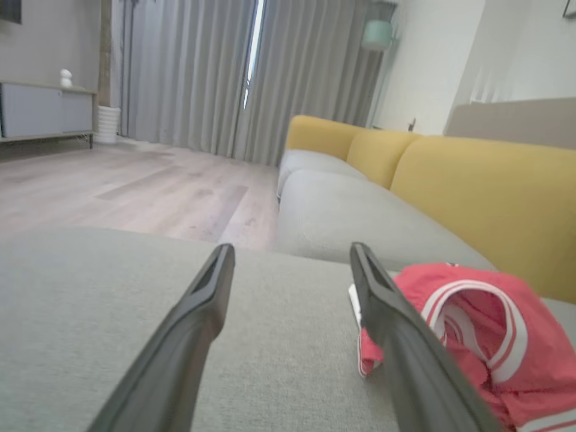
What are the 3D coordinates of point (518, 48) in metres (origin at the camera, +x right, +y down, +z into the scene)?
(1.298, -0.943, 1.614)

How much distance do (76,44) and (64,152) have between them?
1100 mm

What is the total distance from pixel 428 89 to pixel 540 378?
7.739ft

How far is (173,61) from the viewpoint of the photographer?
11.243 feet

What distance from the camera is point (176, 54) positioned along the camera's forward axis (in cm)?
341.2

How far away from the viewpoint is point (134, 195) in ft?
5.663

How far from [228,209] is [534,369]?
5.693 ft

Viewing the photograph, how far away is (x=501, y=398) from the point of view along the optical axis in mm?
223

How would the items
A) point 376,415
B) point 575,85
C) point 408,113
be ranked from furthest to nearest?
point 408,113
point 575,85
point 376,415

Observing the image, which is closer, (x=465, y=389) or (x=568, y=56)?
(x=465, y=389)

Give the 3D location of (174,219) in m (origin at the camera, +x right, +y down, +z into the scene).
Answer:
(-0.587, 0.021, 1.525)

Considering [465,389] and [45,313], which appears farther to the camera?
[45,313]

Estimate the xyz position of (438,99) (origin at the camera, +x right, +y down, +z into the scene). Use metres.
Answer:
(1.017, -0.786, 1.976)

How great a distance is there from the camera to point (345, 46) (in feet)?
11.285

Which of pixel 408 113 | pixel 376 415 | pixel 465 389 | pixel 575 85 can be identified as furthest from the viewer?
pixel 408 113

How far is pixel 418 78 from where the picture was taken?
92.94 inches

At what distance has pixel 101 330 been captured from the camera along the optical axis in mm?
254

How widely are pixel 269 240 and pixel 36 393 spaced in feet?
4.390

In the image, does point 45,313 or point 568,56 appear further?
point 568,56

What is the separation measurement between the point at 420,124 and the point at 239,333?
230.1 centimetres

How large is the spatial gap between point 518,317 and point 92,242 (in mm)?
492

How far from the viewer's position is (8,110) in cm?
173.3

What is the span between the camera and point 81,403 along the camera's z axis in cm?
19.1
